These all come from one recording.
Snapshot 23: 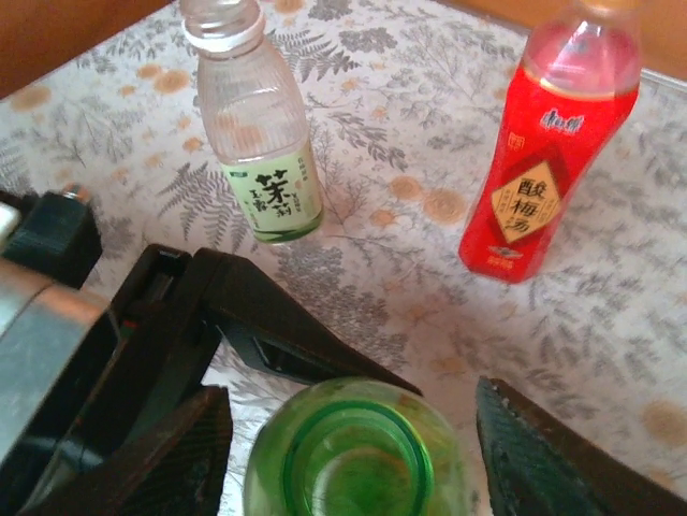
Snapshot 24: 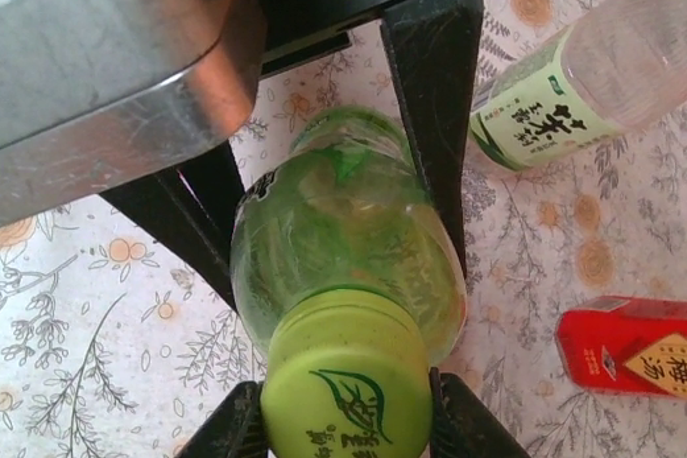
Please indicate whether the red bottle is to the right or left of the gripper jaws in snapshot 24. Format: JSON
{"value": "right"}

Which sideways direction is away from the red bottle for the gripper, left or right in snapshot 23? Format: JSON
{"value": "left"}

